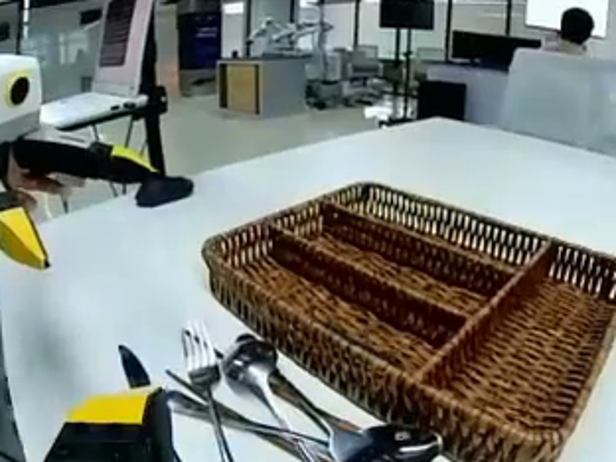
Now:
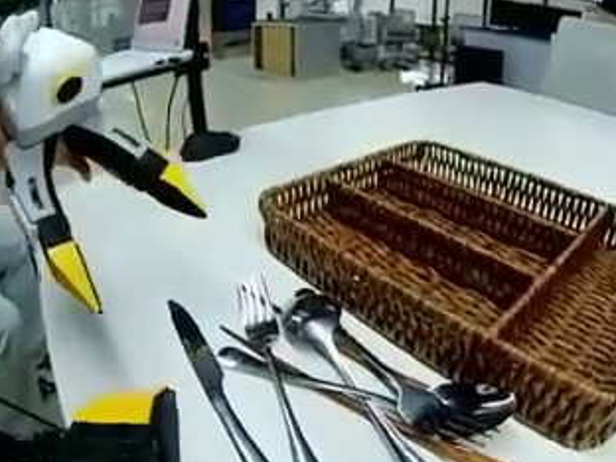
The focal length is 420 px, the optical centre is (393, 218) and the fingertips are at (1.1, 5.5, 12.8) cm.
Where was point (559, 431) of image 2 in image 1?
out of view
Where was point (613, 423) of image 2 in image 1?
[546, 461]
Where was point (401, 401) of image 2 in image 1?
[333, 443]
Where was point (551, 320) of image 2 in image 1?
[489, 359]
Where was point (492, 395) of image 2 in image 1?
[409, 441]
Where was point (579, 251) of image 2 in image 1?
[518, 289]
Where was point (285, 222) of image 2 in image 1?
[225, 270]
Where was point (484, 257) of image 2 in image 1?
[418, 300]
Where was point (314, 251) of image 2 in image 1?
[252, 298]
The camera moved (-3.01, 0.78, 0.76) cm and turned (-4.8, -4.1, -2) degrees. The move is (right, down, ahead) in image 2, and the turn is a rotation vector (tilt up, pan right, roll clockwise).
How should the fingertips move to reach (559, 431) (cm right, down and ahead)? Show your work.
Match in image 1: out of view, so can't triangulate
Depth ~ 21.5 cm
Right of the camera ~ 10.0 cm
Down from the camera ~ 12.9 cm
Offset = (right, down, depth) - fingertips = (10.0, 12.9, 21.5) - (1.1, 5.5, 12.8) = (8.9, 7.4, 8.7) cm
Between the fingers? no
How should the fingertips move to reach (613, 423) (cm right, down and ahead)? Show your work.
Match in image 1: (546, 461)
Lens distortion: too large to triangulate
Depth ~ 20.2 cm
Right of the camera ~ 13.0 cm
Down from the camera ~ 12.2 cm
Offset = (right, down, depth) - fingertips = (13.0, 12.2, 20.2) - (1.1, 5.5, 12.8) = (11.9, 6.7, 7.4) cm
Between the fingers? no
